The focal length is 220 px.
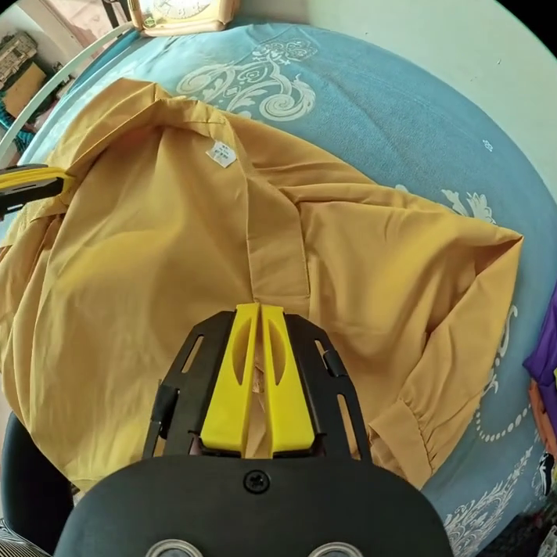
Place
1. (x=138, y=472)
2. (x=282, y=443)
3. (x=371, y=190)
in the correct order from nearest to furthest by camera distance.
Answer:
(x=138, y=472) < (x=282, y=443) < (x=371, y=190)

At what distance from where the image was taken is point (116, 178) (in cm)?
20.1

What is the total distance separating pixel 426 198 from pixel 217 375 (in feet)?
0.819

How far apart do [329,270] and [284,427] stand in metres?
0.131

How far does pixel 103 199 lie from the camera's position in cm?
19.4

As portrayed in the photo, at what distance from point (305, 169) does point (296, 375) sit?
0.183m

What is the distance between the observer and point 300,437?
0.055 m

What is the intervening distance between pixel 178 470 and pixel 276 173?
216mm

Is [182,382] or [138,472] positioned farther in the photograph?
[182,382]

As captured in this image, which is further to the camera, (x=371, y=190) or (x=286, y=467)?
(x=371, y=190)

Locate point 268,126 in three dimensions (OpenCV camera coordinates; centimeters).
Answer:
(-0.6, -15.8, 20.1)

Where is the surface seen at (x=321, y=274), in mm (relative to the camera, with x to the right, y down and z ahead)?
(34, -4, 171)

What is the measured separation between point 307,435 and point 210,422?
0.031 meters

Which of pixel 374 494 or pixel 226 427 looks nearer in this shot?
pixel 374 494

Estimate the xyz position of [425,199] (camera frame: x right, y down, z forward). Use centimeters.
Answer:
(14.4, -8.1, 18.5)

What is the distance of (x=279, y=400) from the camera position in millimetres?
66

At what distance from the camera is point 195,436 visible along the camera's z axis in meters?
0.051

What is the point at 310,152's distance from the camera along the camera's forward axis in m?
0.196

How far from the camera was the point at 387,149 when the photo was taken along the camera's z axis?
208 millimetres

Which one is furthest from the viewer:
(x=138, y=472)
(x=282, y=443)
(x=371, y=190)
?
(x=371, y=190)

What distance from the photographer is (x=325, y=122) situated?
0.710 ft

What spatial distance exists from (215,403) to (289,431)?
0.026 metres

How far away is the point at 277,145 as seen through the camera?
0.197 m
